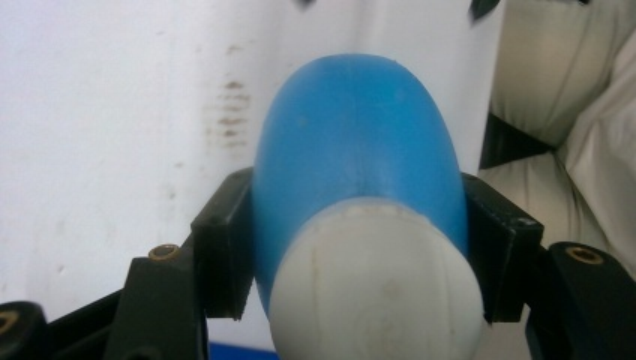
Relative to the camera, the blue bottle at [353, 150] is deeper than the white cap at [375, 299] by 2.1 centimeters.
Of the surface at [159, 239] and the surface at [350, 69], the lower depth value goes to the surface at [350, 69].
The z-distance from the camera to the surface at [240, 140] is 31.4 centimeters.
The additional distance from the camera to the surface at [560, 62], beyond the surface at [279, 123], is 31.3 centimeters.
